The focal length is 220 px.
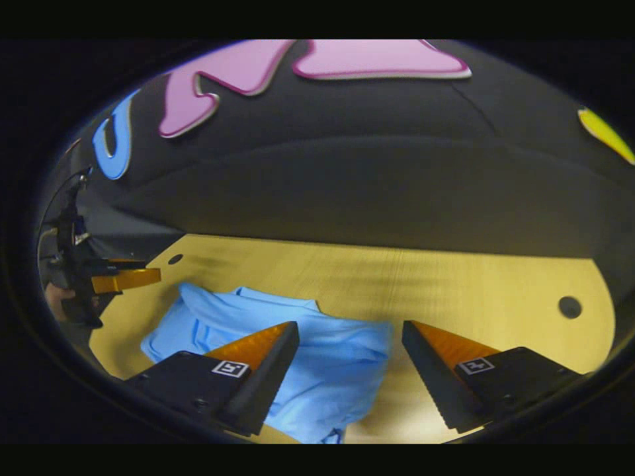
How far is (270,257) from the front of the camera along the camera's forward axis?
0.456 m

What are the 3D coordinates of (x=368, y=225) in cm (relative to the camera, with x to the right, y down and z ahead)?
(8.5, -2.3, 34.3)

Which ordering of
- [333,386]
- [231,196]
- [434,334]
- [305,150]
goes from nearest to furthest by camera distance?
[434,334] → [333,386] → [305,150] → [231,196]

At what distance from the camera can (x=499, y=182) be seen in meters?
0.181

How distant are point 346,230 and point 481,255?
271 mm

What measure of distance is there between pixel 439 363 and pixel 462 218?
0.258m

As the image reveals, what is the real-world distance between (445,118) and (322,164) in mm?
163

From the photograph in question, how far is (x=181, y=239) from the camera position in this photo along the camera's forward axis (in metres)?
0.653

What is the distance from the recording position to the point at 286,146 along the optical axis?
9.73 inches

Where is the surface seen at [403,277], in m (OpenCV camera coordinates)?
(0.142, 0.075, 0.327)

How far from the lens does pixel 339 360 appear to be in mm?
218

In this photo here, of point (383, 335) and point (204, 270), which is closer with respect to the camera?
point (383, 335)

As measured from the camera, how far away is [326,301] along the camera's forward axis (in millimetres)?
322

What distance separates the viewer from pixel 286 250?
46.3 cm

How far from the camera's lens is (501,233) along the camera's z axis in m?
0.247

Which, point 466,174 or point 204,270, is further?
point 204,270

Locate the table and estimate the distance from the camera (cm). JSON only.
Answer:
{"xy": [485, 290], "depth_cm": 25.1}

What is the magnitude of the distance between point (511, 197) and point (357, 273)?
0.940 feet
